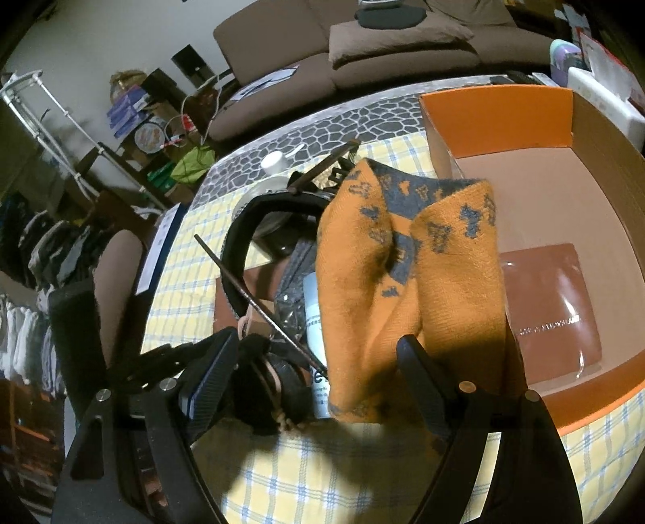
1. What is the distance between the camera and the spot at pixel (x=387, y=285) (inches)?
6.6
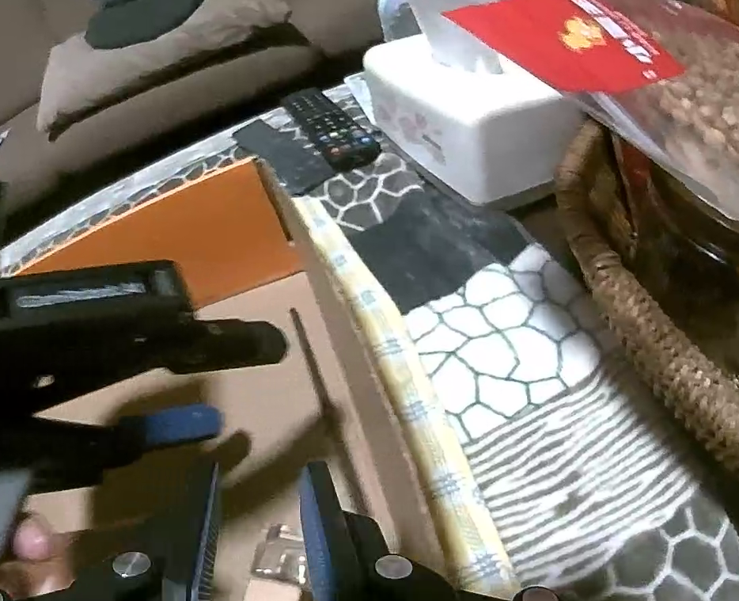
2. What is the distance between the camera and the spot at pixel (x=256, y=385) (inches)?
11.0
